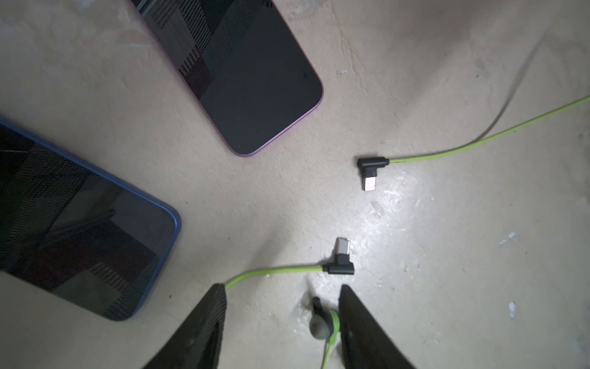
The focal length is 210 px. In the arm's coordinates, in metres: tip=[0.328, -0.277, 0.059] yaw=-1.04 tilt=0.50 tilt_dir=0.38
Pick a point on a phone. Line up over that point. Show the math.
Phone: pixel (228, 42)
Going straight down, the gripper lands at: (281, 264)
Offset right in the image ≈ -0.031 m
Offset up in the image ≈ 0.127 m
Image right, in the arm's axes = (cos(yaw), sin(yaw)) = (cos(-1.04), sin(-1.04)) = (0.506, -0.862)
Image up, in the arm's axes = (-sin(yaw), cos(yaw)) = (0.862, 0.506)
Move = offset right × image right + offset up × image up = -0.031 × (0.506, -0.862) + 0.127 × (0.862, 0.506) = (0.094, 0.091) m
Goal = tip + move = (0.328, -0.277) + (0.094, 0.091) = (0.422, -0.186) m
Distance to move = √(0.094² + 0.091²) = 0.131 m
Lined up to begin with (within 0.02 m)? 0.131 ≥ 0.02, so no
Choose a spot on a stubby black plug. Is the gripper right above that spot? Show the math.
Stubby black plug: pixel (367, 164)
Going straight down, the gripper lands at: (281, 264)
Offset right in the image ≈ 0.056 m
Offset up in the image ≈ 0.059 m
Image right, in the arm's axes = (cos(yaw), sin(yaw)) = (cos(-1.04), sin(-1.04)) = (0.506, -0.862)
Image up, in the arm's axes = (-sin(yaw), cos(yaw)) = (0.862, 0.506)
Move = offset right × image right + offset up × image up = 0.056 × (0.506, -0.862) + 0.059 × (0.862, 0.506) = (0.079, -0.018) m
Goal = tip + move = (0.328, -0.277) + (0.079, -0.018) = (0.407, -0.295) m
Distance to move = √(0.079² + (-0.018)²) = 0.081 m
Lined up (within 0.02 m)? 0.081 ≥ 0.02, so no
